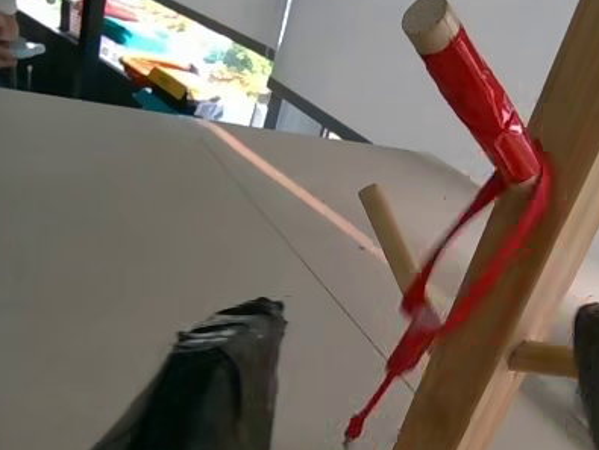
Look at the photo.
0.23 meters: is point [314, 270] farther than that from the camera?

yes

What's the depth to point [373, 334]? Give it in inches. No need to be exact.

15 inches

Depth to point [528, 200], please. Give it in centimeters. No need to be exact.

13 centimeters

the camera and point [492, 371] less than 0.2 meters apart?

yes

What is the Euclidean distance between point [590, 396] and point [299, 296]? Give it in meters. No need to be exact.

0.32 meters

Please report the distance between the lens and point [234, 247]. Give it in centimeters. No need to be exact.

45 centimeters

